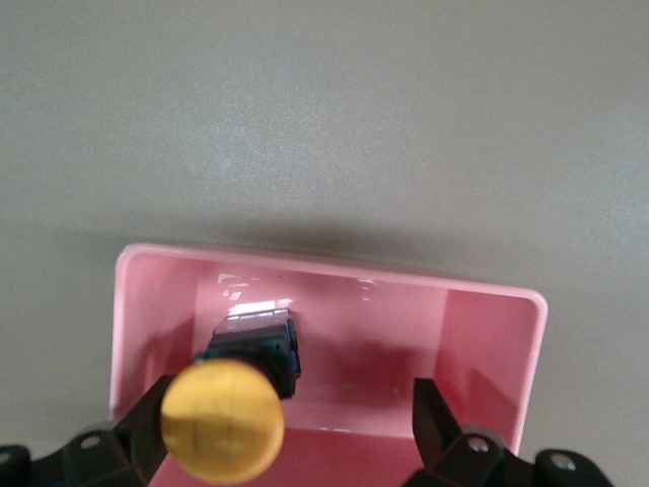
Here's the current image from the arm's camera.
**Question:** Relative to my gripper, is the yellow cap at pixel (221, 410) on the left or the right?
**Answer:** left

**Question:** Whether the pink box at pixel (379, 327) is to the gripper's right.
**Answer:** yes

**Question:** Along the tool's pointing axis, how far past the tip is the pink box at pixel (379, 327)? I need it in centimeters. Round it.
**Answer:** about 4 cm

